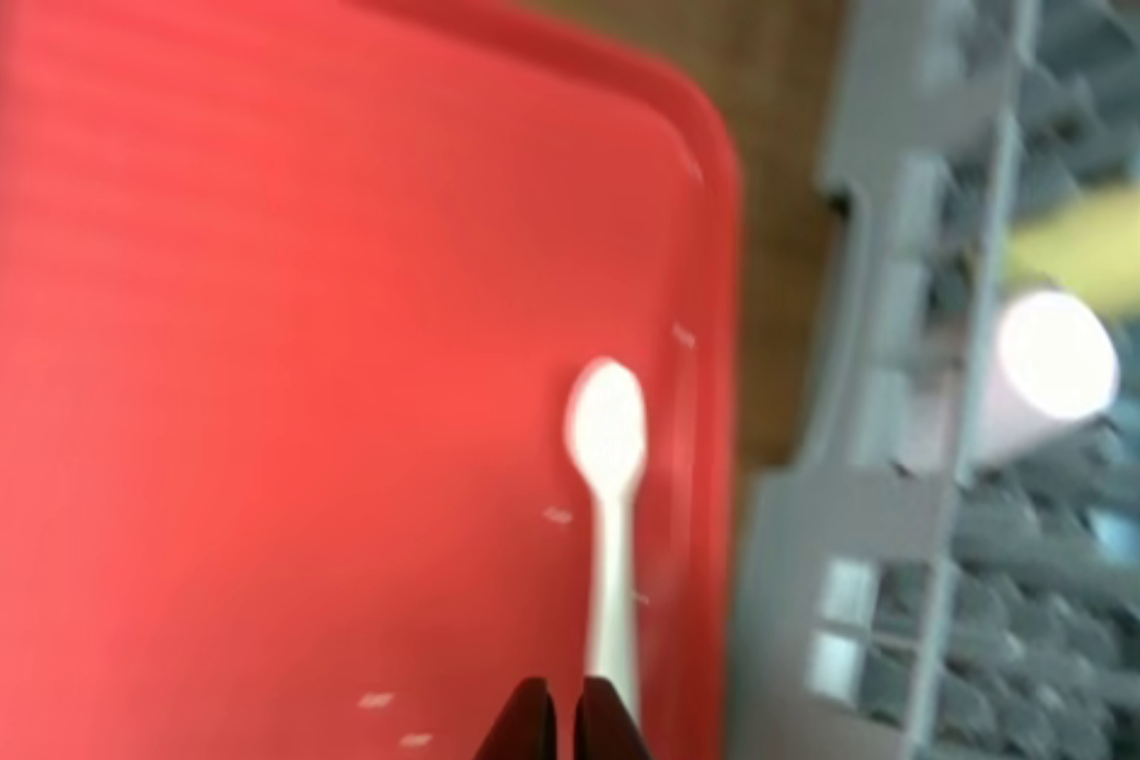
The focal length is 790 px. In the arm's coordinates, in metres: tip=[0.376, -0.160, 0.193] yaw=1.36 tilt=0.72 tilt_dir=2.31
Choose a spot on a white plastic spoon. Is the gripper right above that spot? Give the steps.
White plastic spoon: pixel (606, 410)
Spot straight below the gripper: (303, 586)
Gap right in the picture: about 0.115 m
Gap up in the picture: about 0.070 m
Picture right, in the arm's axes = (cos(yaw), sin(yaw)) = (cos(1.36), sin(1.36)) = (0.209, 0.978)
Picture up, in the arm's axes = (-sin(yaw), cos(yaw)) = (-0.978, 0.209)
Move = gap right * picture right + gap up * picture up = 0.115 * (0.209, 0.978) + 0.070 * (-0.978, 0.209) = (-0.044, 0.127) m
Target = tip + move = (0.376, -0.160) + (-0.044, 0.127) = (0.332, -0.033) m
Distance to move = sqrt((-0.044)^2 + 0.127^2) = 0.134 m
Lined up (within 0.02 m)? 0.134 >= 0.02, so no
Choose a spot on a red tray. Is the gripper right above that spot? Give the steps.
Red tray: pixel (294, 221)
Spot straight below the gripper: (303, 586)
Gap right in the picture: about -0.010 m
Gap up in the picture: about 0.130 m
Picture right, in the arm's axes = (cos(yaw), sin(yaw)) = (cos(1.36), sin(1.36)) = (0.209, 0.978)
Picture up, in the arm's axes = (-sin(yaw), cos(yaw)) = (-0.978, 0.209)
Move = gap right * picture right + gap up * picture up = -0.010 * (0.209, 0.978) + 0.130 * (-0.978, 0.209) = (-0.129, 0.017) m
Target = tip + move = (0.376, -0.160) + (-0.129, 0.017) = (0.247, -0.143) m
Distance to move = sqrt((-0.129)^2 + 0.017^2) = 0.130 m
Lined up (within 0.02 m)? 0.130 >= 0.02, so no
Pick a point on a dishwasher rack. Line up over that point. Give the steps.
Dishwasher rack: pixel (962, 705)
Spot straight below the gripper: (303, 586)
Gap right in the picture: about 0.322 m
Gap up in the picture: about -0.067 m
Picture right, in the arm's axes = (cos(yaw), sin(yaw)) = (cos(1.36), sin(1.36)) = (0.209, 0.978)
Picture up, in the arm's axes = (-sin(yaw), cos(yaw)) = (-0.978, 0.209)
Move = gap right * picture right + gap up * picture up = 0.322 * (0.209, 0.978) + (-0.067) * (-0.978, 0.209) = (0.133, 0.301) m
Target = tip + move = (0.376, -0.160) + (0.133, 0.301) = (0.509, 0.141) m
Distance to move = sqrt(0.133^2 + 0.301^2) = 0.329 m
Lined up before moving (within 0.02 m)? 0.329 >= 0.02, so no
